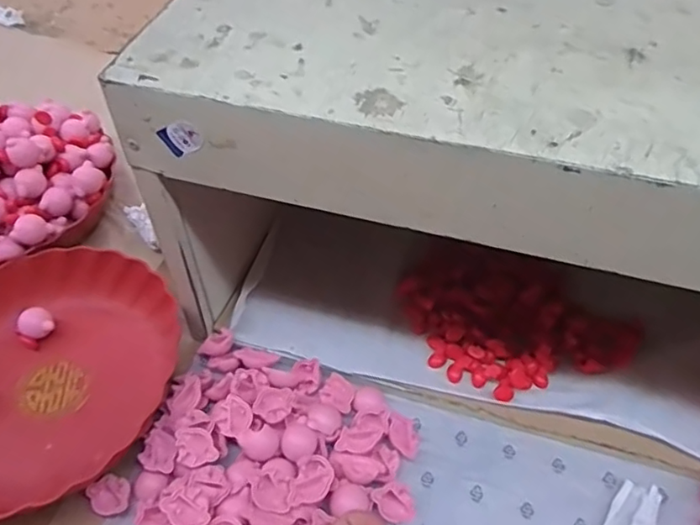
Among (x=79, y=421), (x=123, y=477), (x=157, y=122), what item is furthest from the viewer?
(x=79, y=421)

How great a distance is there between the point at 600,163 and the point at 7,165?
553 mm

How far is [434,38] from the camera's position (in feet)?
1.148

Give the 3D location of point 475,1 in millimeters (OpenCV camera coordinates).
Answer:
(81, -169, 380)

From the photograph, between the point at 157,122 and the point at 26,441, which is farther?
the point at 26,441

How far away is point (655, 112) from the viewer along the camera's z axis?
30.4cm

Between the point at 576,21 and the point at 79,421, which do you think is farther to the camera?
the point at 79,421

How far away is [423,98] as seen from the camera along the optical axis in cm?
31.3

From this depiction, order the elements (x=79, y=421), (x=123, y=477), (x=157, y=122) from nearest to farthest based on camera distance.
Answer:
(x=157, y=122)
(x=123, y=477)
(x=79, y=421)

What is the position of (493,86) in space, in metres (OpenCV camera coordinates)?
(0.078, -0.095, 0.320)

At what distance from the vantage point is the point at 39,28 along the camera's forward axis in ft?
3.183

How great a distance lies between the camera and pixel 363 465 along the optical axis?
1.463ft

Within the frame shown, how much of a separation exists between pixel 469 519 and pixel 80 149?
528 millimetres

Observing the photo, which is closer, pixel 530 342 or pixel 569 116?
pixel 569 116

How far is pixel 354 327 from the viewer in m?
0.545

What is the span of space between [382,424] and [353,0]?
0.317 m

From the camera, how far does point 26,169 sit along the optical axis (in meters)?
0.581

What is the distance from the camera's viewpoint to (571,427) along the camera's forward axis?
1.562 ft

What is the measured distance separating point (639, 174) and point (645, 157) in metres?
0.012

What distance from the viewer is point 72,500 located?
1.466 ft

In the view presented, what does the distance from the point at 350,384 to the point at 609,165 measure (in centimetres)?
29.5

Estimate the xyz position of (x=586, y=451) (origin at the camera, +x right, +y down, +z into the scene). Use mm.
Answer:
(190, 153, 477)

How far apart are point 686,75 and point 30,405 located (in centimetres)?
54.9
